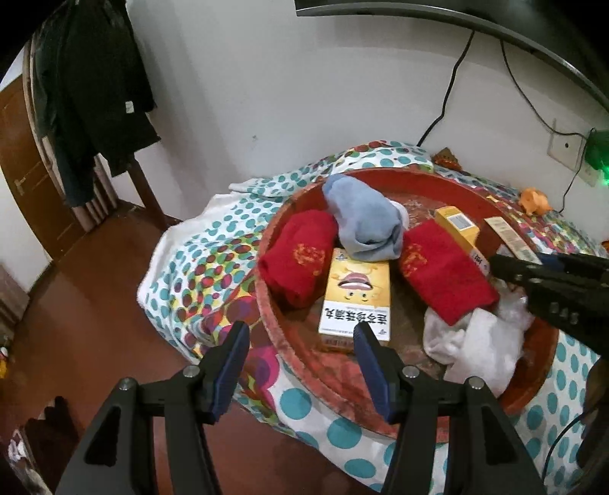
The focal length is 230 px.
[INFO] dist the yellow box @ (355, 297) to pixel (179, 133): 94.3 cm
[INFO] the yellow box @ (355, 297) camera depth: 17.3 cm
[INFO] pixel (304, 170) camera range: 56.7 cm
